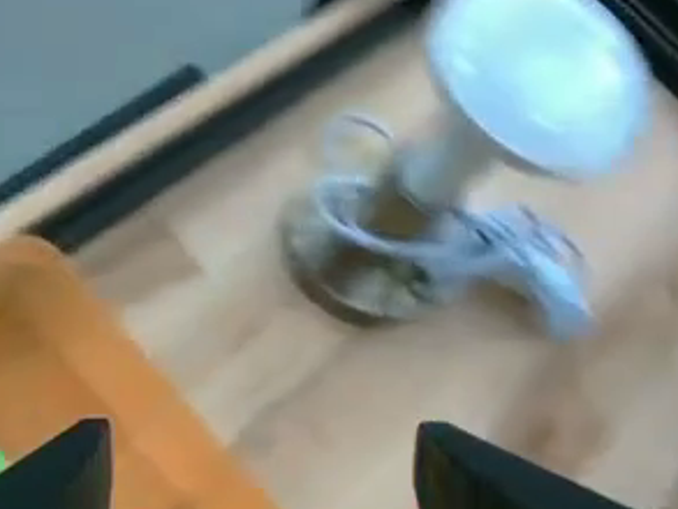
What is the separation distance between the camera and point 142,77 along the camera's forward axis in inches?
60.70

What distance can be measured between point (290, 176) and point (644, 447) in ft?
0.864

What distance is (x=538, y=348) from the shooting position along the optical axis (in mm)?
474

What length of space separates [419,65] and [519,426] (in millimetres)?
249

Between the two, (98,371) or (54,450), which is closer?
(54,450)

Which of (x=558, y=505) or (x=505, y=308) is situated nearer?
(x=558, y=505)

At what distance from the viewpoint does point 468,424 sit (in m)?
0.432

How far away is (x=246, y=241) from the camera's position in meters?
0.425

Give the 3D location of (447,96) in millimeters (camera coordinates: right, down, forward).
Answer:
(39, -59, 303)

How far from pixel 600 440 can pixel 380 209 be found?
19.6 centimetres

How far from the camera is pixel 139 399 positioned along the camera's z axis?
1.062 ft

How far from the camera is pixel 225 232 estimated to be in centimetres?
42.3

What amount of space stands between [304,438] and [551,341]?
0.176 m

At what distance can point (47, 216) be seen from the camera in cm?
37.1

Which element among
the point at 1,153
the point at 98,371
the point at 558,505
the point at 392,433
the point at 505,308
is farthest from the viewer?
the point at 1,153

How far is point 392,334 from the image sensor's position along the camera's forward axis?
43.8 cm

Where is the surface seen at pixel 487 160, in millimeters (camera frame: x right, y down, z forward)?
(62, -40, 351)

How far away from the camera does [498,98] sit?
30.3 cm

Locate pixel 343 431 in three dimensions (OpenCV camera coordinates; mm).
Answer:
(2, 94, 400)

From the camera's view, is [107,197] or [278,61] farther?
[278,61]

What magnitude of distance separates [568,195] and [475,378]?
0.526 feet

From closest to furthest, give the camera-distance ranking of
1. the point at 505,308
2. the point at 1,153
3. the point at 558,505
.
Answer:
the point at 558,505
the point at 505,308
the point at 1,153

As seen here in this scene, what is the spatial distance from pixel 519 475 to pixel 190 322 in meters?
0.318
